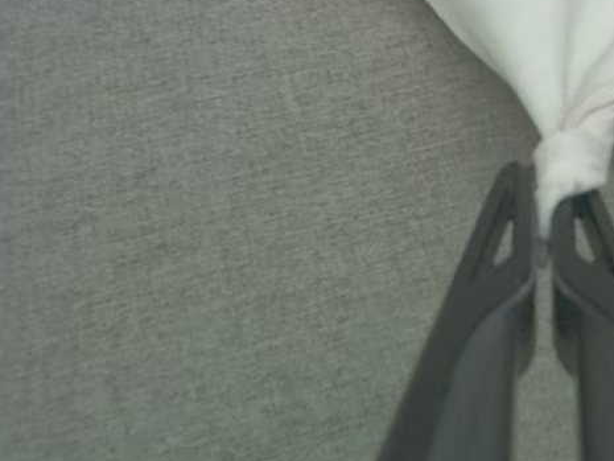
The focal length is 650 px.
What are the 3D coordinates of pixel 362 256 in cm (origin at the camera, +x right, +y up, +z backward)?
(1.3, -0.6, -15.4)

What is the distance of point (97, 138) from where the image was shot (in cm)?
17.6

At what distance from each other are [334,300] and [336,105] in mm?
48

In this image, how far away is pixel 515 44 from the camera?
0.398 feet

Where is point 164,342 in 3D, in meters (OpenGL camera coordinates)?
(-0.029, -0.024, -0.161)

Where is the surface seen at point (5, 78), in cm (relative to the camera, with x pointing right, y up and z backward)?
(-7.4, 3.9, -18.7)

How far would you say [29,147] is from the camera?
7.09 inches

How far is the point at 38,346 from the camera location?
16.8cm

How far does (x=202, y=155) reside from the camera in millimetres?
169

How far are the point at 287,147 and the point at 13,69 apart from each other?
0.244 feet

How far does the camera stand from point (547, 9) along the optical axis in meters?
0.122

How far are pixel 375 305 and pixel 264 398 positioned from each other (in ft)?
0.098

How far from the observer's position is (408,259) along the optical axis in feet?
0.498

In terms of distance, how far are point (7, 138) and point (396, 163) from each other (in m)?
0.095

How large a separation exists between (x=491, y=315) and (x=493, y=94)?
9.5 centimetres

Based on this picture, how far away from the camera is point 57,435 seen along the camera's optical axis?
0.163 metres

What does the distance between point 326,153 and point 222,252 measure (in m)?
0.032

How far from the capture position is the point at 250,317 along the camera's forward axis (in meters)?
0.158
